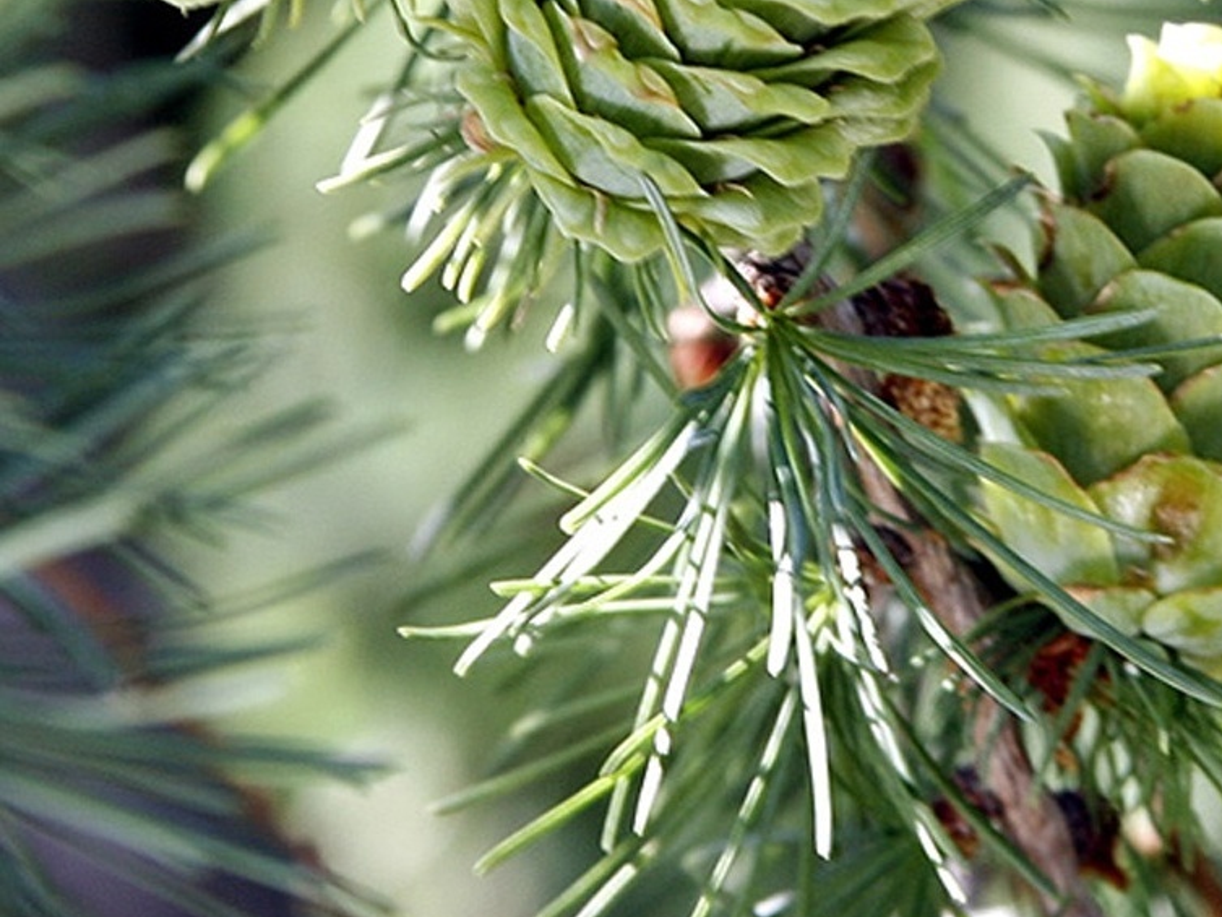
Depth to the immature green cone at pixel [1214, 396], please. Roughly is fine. 19 cm
